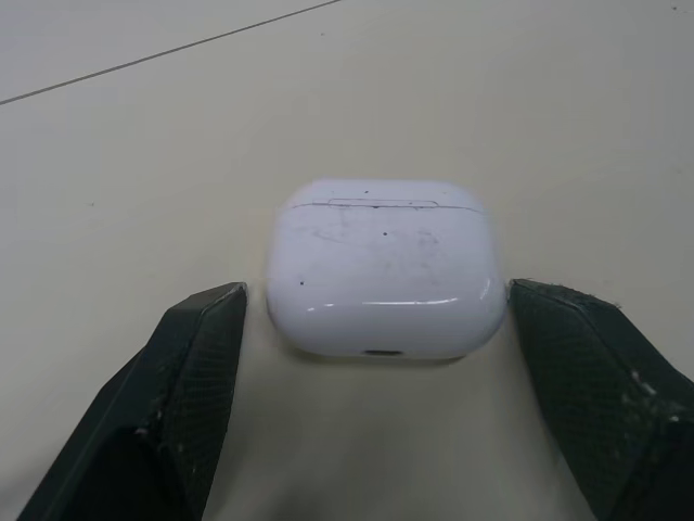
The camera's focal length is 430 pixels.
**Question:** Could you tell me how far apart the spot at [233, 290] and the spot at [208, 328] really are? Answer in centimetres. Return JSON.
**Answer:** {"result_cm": 1.8}

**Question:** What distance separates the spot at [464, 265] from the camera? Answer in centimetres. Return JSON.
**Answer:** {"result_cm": 8.9}

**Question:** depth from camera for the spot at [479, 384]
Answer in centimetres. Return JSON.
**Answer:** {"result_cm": 9.6}

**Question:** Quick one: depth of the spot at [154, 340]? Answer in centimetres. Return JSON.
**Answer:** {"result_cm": 6.8}

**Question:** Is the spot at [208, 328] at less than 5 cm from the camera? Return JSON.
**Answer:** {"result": false}

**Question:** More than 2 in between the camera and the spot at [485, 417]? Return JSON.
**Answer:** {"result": true}

